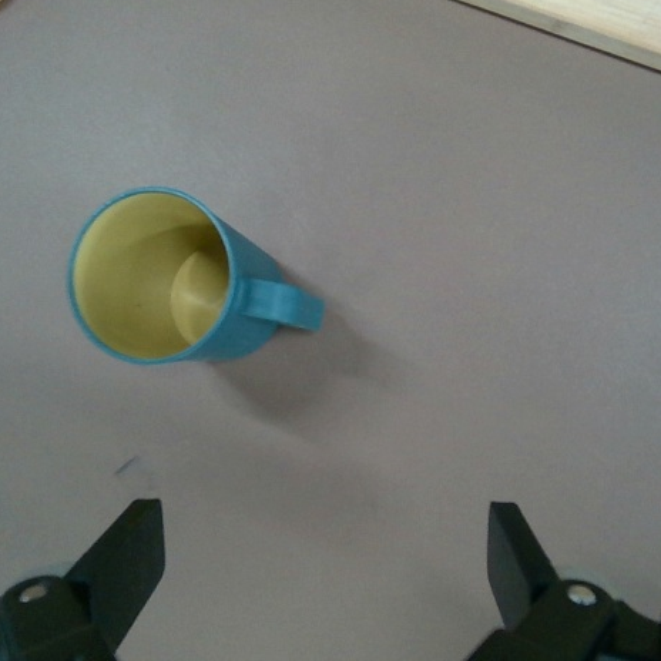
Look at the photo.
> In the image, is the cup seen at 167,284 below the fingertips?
no
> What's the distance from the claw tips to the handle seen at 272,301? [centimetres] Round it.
12
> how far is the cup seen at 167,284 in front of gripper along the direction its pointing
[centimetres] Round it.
18
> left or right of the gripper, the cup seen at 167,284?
left
